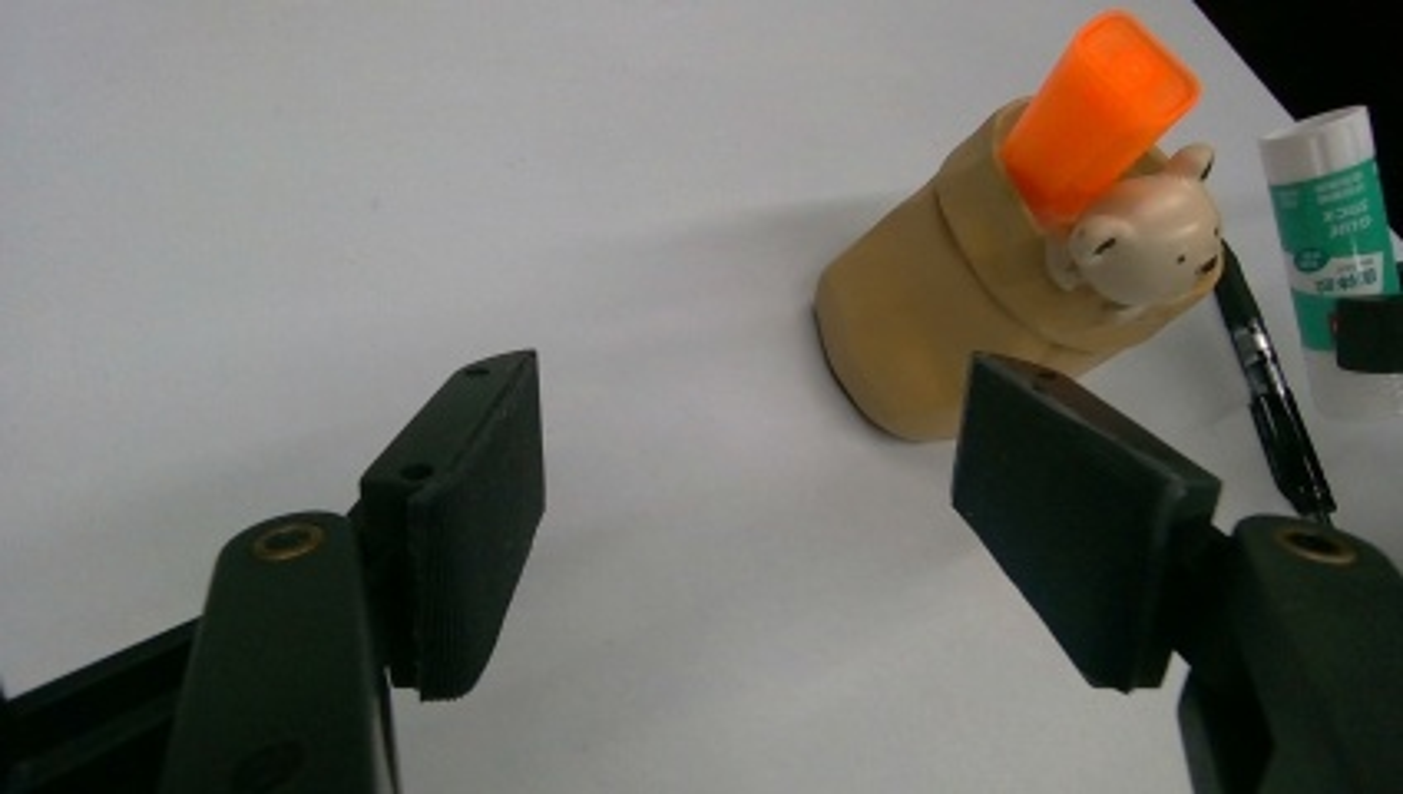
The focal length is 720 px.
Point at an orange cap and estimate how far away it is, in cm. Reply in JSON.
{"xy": [1116, 90], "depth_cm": 13.0}
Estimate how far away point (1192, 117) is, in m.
0.405
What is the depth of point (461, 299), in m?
0.191
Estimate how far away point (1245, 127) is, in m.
0.426
